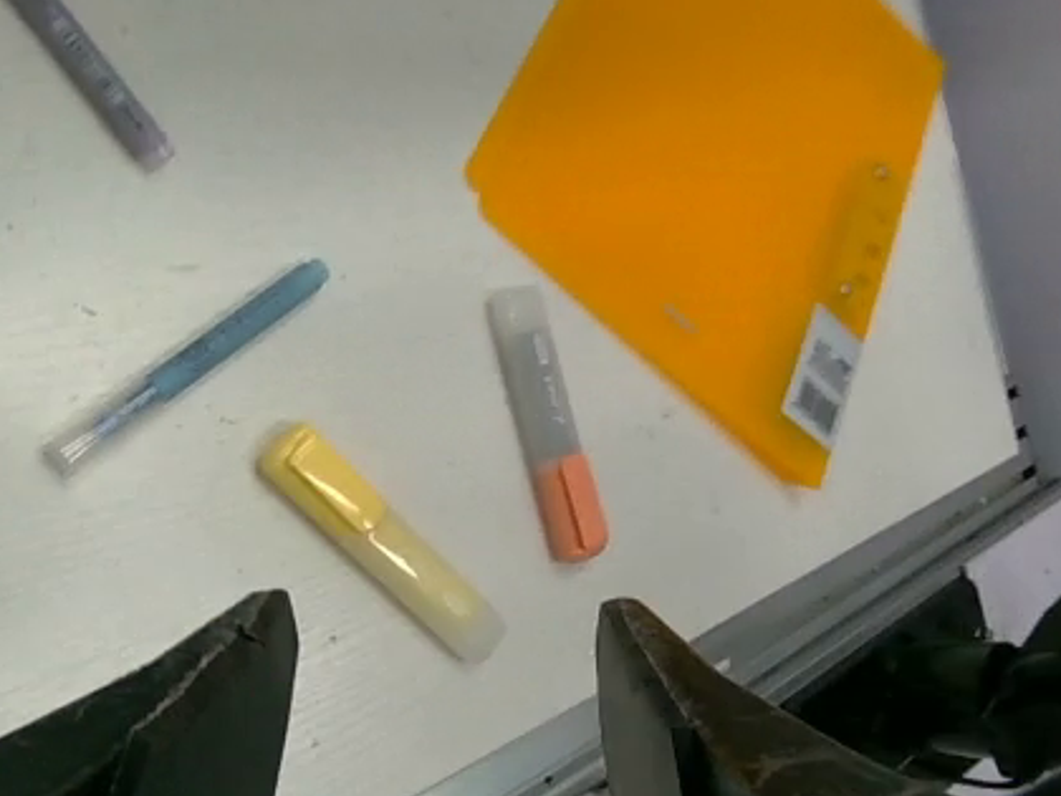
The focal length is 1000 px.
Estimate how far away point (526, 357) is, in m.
0.41
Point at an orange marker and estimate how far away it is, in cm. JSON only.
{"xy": [562, 481], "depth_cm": 41.8}
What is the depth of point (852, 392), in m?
0.57
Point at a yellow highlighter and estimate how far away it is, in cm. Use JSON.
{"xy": [299, 458], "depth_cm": 34.5}
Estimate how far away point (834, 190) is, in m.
0.56
